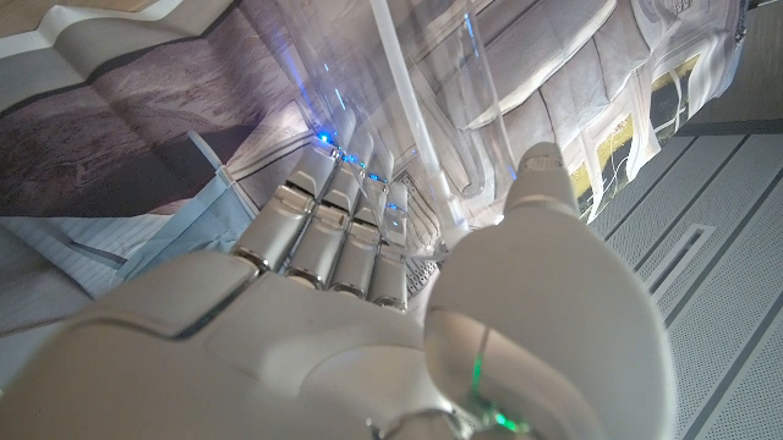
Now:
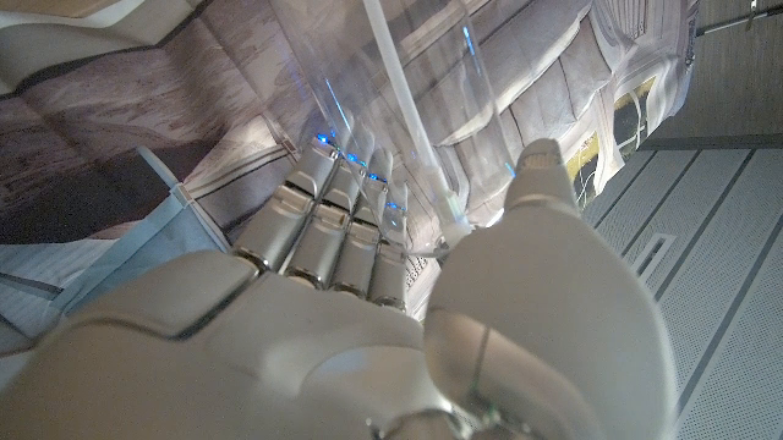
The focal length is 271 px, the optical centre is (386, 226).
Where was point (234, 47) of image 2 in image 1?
[270, 35]
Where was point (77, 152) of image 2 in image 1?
[138, 135]
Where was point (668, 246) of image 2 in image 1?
[707, 237]
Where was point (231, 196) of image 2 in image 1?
[268, 178]
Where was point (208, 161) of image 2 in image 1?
[247, 146]
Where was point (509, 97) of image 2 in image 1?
[538, 79]
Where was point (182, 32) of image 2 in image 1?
[224, 22]
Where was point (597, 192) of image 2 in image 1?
[629, 178]
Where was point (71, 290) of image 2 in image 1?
[133, 261]
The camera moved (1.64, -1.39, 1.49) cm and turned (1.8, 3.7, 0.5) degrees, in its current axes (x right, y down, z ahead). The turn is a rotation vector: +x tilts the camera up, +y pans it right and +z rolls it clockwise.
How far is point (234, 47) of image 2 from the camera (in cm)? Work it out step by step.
Match in image 1: (270, 35)
Lens distortion: small, but non-square pixels can throw off triangulation
Estimated depth ≈ 41.1 cm
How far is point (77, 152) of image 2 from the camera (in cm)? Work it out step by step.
Match in image 1: (138, 135)
Lens distortion: small
Corrected for the turn = (138, 135) rotated by (-1.8, -3.7, -0.5) degrees = (106, 141)
Shift in x = 106 - 77 = 29 px
Pixels from centre = 106 - 386 = -280 px
Depth = (focal length · move right - pixels from centre · move ahead) / shift = (271 · 1.64 - (-280) · 1.49) / 29 = (444.44 - (-417.2)) / 29 = 861.64 / 29 = 29.7 cm
